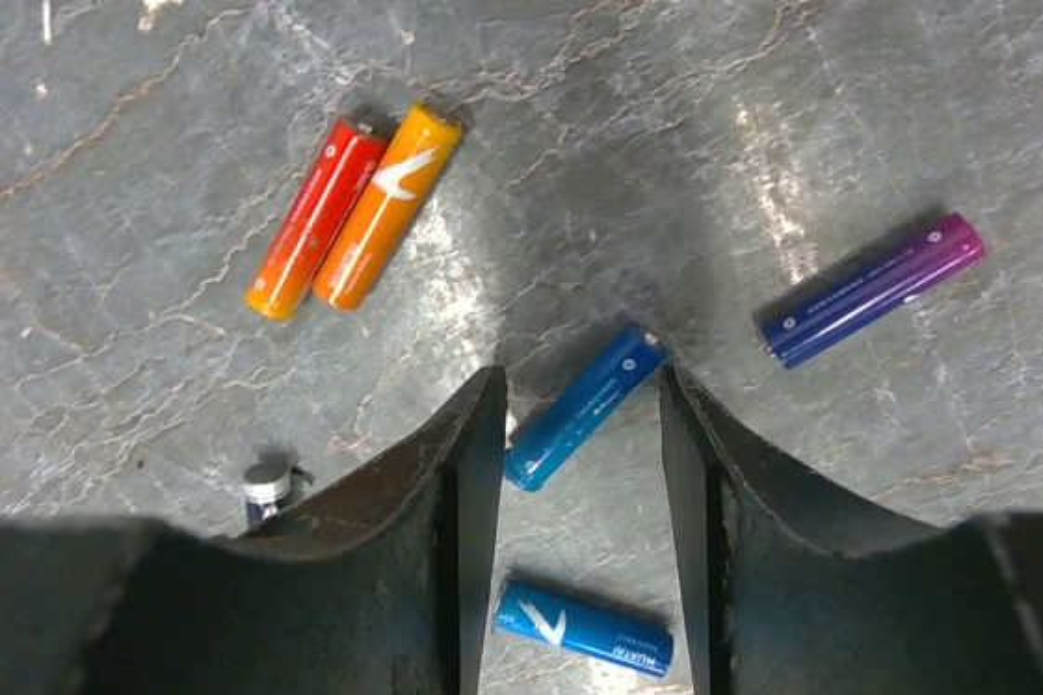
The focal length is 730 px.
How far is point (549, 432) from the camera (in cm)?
15.0
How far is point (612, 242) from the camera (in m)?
0.145
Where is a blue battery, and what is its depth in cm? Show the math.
Pixel: (560, 621)
Endpoints: (500, 601), (671, 657)
Apparent size = √((671 - 500)² + (657 - 601)²) = 180 px
True size ≈ 4.2 cm
Depth = focal length × true size / apparent size = 730 × 4.2 / 180 = 17.0 cm
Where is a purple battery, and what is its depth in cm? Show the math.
Pixel: (943, 249)
Endpoints: (771, 347), (975, 232)
Apparent size = √((975 - 771)² + (347 - 232)²) = 234 px
True size ≈ 4.2 cm
Depth = focal length × true size / apparent size = 730 × 4.2 / 234 = 13.1 cm
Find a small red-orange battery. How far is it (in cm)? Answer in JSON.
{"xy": [341, 171], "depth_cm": 13.3}
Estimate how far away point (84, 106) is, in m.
0.141
